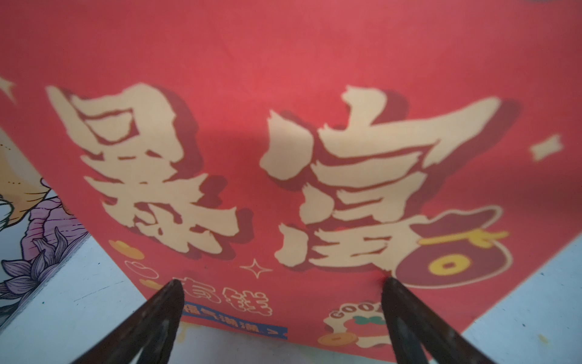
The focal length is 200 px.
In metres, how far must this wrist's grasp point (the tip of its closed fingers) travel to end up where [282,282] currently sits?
0.014

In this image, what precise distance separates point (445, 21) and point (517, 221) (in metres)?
0.069

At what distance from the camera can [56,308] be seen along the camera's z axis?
183 millimetres

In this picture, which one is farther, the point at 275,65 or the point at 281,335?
the point at 281,335

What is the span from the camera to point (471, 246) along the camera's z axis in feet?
0.255

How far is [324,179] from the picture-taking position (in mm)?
69

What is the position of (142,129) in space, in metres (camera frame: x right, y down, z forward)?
(-0.047, -0.014, 0.067)

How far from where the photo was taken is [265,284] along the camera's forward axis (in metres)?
0.112

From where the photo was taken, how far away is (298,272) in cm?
10.1

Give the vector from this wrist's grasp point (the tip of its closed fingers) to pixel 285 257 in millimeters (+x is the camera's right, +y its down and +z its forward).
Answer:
(2, -15, 2)

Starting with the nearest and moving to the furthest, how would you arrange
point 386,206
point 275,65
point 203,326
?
point 275,65 < point 386,206 < point 203,326

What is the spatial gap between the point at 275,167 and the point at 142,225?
0.247 ft

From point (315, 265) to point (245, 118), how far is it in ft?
0.232

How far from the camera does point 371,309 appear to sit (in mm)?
111

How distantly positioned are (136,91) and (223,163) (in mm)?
32

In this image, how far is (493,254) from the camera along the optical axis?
0.257 feet

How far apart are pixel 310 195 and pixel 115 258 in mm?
127

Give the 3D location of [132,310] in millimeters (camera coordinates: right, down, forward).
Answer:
(-135, 113, 182)

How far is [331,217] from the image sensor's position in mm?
78

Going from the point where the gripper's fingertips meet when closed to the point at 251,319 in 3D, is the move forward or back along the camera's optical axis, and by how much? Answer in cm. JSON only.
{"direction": "forward", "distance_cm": 4.7}

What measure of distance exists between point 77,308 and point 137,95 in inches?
9.06

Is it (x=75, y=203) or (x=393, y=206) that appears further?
(x=75, y=203)

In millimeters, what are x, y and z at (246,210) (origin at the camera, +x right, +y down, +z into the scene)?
(-15, 13, 82)

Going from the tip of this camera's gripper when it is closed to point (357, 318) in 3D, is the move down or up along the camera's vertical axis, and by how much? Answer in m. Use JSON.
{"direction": "down", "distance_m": 0.027}

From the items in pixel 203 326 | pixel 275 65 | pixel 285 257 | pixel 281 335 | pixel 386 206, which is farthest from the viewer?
pixel 203 326

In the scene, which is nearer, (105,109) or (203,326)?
(105,109)

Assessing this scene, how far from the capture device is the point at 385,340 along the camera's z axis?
0.426 feet
